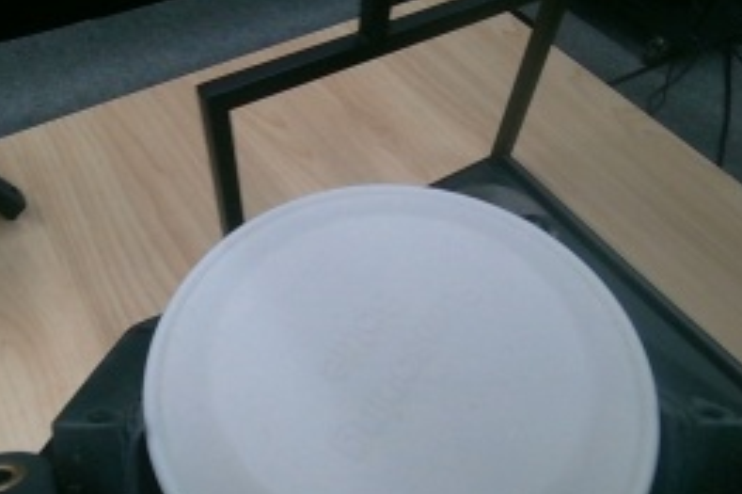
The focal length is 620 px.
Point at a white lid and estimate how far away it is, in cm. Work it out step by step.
Position in the image: (402, 402)
Opposite edges: (145, 413), (655, 413)
Apparent size = 655 - 145 = 510 px
Real size ~ 6.2 cm
Distance = focal length * real size / apparent size = 620 * 6.2 / 510 = 7.5 cm
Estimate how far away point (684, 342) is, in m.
0.322
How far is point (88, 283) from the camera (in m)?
0.344
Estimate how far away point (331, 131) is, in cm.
42.2
